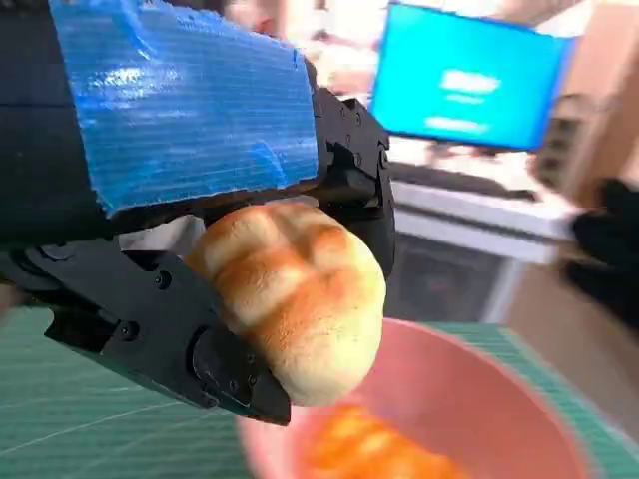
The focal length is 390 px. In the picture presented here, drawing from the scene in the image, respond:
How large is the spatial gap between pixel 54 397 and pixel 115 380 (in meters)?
0.046

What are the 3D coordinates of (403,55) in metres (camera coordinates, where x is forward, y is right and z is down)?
(1.126, 0.247, -0.540)

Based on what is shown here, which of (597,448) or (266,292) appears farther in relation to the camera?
(597,448)

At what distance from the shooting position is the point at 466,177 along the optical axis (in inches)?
50.33

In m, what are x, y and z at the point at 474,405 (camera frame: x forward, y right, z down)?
(0.298, 0.120, 0.125)

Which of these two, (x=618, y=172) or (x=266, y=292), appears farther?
(x=618, y=172)

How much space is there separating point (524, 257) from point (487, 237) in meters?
0.129

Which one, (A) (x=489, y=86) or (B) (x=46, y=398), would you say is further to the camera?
(A) (x=489, y=86)

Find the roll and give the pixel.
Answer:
(290, 299)

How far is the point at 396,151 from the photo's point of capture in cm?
134.4

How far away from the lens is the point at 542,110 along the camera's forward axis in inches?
49.36

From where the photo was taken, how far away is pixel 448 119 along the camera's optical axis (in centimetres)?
122.2

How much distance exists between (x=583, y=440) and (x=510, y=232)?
2.729ft

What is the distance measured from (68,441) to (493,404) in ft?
1.041

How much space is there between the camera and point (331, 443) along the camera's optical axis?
246 mm

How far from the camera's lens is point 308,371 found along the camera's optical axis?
0.113m

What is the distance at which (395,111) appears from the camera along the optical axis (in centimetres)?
118.5

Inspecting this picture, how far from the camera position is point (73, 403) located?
1.042 ft
